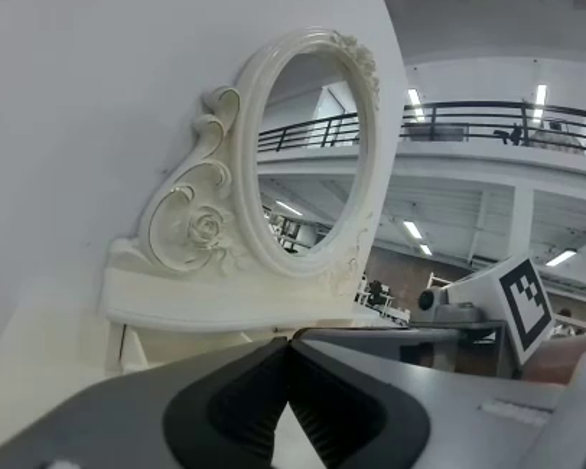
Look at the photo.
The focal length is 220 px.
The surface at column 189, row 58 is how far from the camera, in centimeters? 29.0 centimeters
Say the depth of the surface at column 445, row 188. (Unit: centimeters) 282.8 centimeters
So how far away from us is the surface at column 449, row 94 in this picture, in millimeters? 3670 millimeters
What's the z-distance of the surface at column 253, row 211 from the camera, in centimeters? 39.1 centimeters
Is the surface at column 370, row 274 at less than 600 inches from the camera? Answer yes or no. yes
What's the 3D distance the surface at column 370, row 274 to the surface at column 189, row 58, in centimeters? 715.6 centimeters
